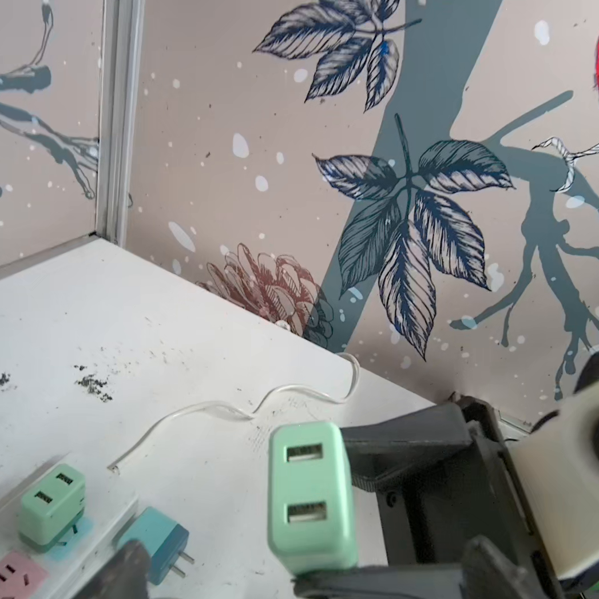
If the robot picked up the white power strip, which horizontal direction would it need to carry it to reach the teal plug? right
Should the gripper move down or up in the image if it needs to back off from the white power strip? up
